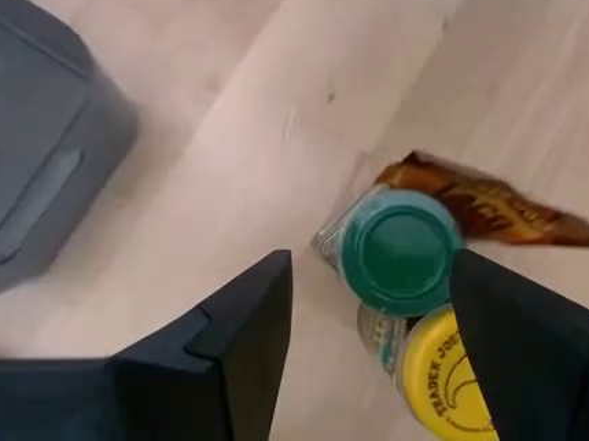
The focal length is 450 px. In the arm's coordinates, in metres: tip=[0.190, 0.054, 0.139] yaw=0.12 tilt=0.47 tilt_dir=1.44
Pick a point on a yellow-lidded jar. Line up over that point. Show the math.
Yellow-lidded jar: at (448, 375)
Going straight down, the gripper lands at: (341, 267)
Error right in the image ≈ 0.037 m
Error up in the image ≈ -0.037 m
Image right, in the arm's axes = (cos(yaw), sin(yaw)) = (cos(0.12), sin(0.12)) = (0.993, 0.120)
Image up, in the arm's axes = (-sin(yaw), cos(yaw)) = (-0.120, 0.993)
Move = error right × image right + error up × image up = 0.037 × (0.993, 0.120) + (-0.037) × (-0.120, 0.993) = (0.041, -0.032) m
New position = tip + move = (0.190, 0.054) + (0.041, -0.032) = (0.231, 0.022) m
Distance to move = √(0.041² + (-0.032)²) = 0.052 m
Lined up already (within 0.02 m)? 0.052 ≥ 0.02, so no
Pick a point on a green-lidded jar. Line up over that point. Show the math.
Green-lidded jar: at (396, 256)
Going straight down, the gripper lands at: (341, 267)
Error right in the image ≈ 0.019 m
Error up in the image ≈ 0.004 m
Image right, in the arm's axes = (cos(yaw), sin(yaw)) = (cos(0.12), sin(0.12)) = (0.993, 0.120)
Image up, in the arm's axes = (-sin(yaw), cos(yaw)) = (-0.120, 0.993)
Move = error right × image right + error up × image up = 0.019 × (0.993, 0.120) + 0.004 × (-0.120, 0.993) = (0.018, 0.006) m
New position = tip + move = (0.190, 0.054) + (0.018, 0.006) = (0.208, 0.060) m
Distance to move = √(0.018² + 0.006²) = 0.019 m
Lined up already (within 0.02 m)? 0.019 < 0.02, so yes
